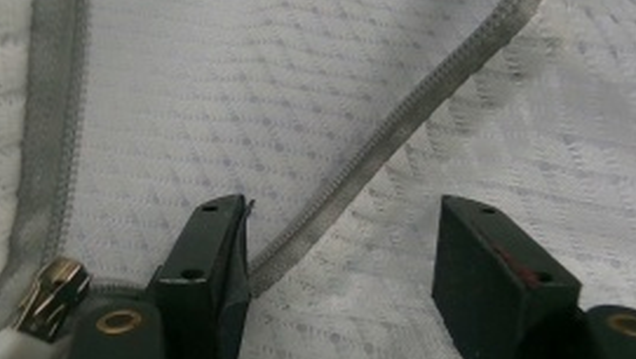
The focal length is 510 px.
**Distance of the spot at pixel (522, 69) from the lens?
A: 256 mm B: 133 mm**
B

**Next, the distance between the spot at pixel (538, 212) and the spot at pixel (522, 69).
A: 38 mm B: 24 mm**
A

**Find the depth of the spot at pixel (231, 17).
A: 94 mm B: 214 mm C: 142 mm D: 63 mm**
C

